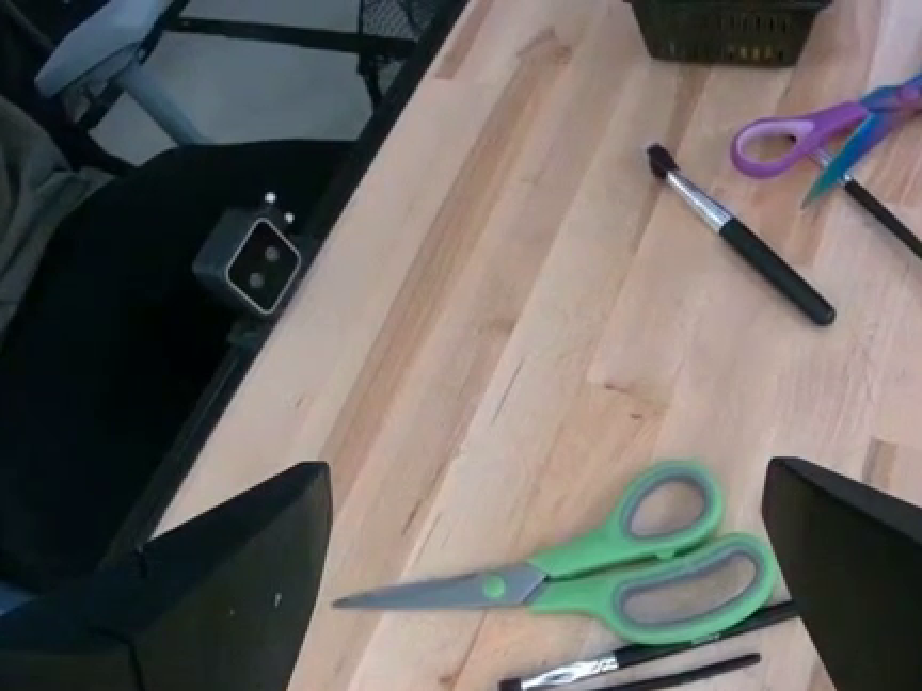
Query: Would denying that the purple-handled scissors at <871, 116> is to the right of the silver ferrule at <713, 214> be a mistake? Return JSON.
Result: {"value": "yes"}
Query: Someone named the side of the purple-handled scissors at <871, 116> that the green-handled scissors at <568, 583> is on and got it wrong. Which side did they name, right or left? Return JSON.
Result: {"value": "right"}
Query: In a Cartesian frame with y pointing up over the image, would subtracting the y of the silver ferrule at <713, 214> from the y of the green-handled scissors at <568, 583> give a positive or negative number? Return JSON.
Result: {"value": "negative"}
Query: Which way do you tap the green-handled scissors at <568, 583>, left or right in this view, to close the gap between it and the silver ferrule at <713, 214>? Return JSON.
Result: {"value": "right"}
